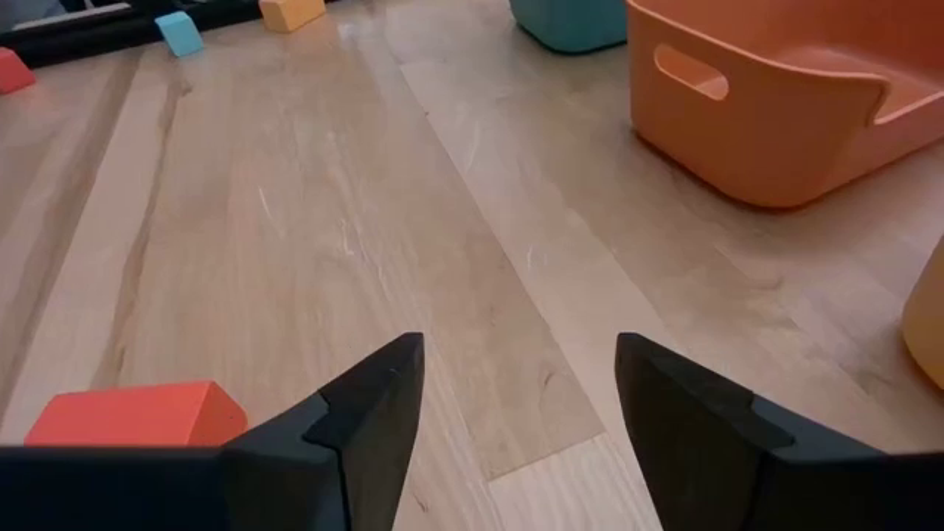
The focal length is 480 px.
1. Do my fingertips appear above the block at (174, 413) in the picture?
Yes.
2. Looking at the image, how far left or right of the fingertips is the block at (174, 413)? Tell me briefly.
Just about 11.4 cm to the left.
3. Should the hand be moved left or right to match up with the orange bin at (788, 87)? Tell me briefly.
Right, judging by the image.
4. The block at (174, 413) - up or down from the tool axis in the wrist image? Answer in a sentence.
It's down.
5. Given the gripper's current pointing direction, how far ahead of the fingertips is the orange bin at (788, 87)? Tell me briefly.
10.4 cm or so.
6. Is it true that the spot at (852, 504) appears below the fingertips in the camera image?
Yes.
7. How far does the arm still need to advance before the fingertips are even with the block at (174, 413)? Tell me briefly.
4.0 cm in the pointing direction.
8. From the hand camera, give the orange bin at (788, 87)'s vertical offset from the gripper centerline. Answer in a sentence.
Jog 5.7 cm up.
